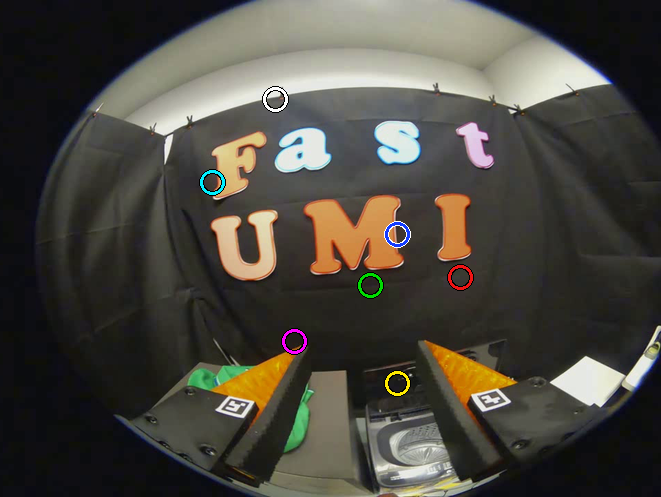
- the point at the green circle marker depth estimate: 36.8 in
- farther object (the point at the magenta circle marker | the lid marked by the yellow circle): the point at the magenta circle marker
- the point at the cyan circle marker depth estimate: 39.0 in
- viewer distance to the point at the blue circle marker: 36.2 in
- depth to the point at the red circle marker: 35.3 in
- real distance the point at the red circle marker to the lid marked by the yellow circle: 26.4 in
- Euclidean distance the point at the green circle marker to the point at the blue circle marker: 10.8 in
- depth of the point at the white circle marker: 38.5 in
